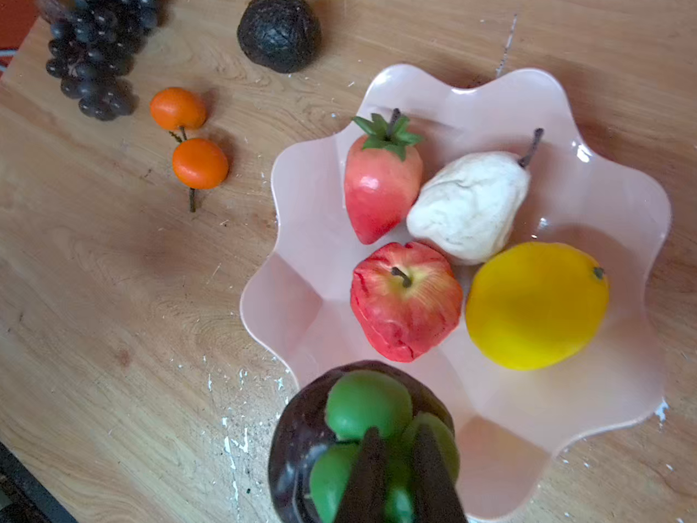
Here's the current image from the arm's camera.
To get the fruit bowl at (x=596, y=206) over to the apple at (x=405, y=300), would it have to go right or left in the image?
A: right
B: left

B

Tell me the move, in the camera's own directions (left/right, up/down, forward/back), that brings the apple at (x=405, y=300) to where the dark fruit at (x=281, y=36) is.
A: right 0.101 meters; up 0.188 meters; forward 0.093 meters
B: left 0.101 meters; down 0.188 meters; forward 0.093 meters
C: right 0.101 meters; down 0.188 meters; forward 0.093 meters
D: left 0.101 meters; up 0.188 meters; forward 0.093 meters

D

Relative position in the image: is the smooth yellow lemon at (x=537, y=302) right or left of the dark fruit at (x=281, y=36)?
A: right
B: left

A

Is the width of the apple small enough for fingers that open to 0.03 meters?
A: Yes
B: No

B

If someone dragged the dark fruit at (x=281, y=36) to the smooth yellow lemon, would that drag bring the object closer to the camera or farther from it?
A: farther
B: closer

B

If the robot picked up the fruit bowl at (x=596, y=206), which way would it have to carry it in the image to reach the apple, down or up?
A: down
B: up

A

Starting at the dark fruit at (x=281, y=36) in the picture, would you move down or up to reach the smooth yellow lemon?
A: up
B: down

B

